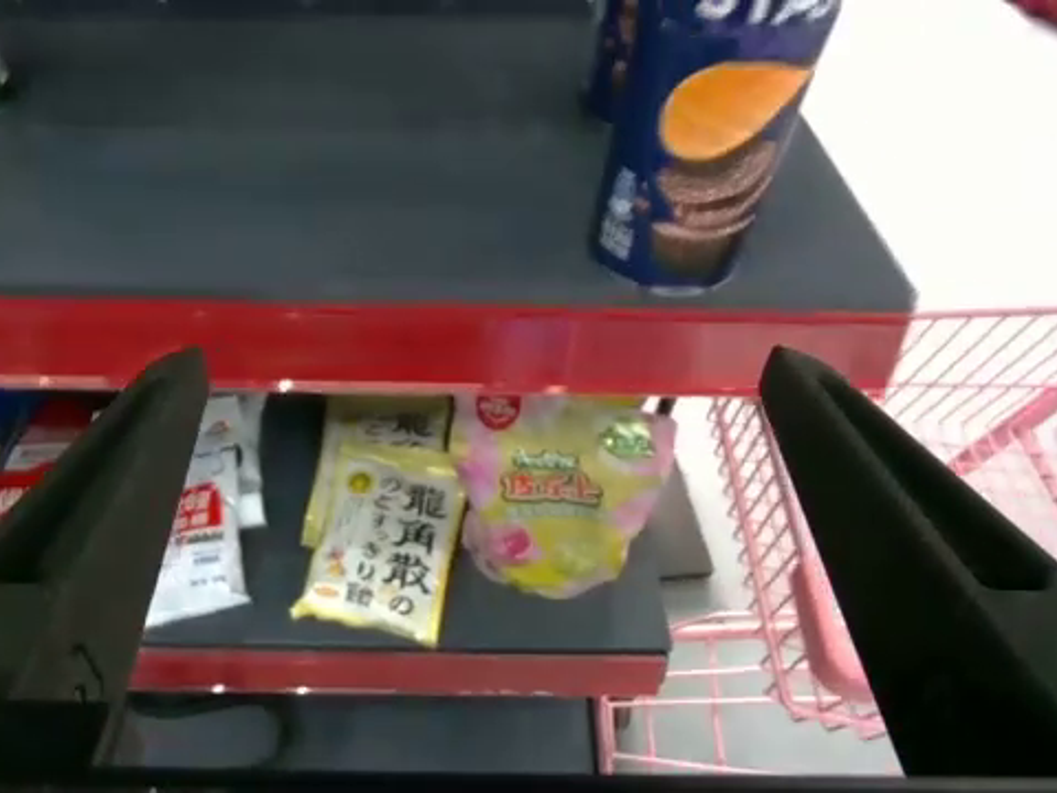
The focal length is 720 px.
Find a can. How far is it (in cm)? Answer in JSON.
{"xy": [723, 62], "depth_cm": 23.6}
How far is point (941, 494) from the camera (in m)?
0.091
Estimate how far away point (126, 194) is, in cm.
36.0
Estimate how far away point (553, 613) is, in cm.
69.5
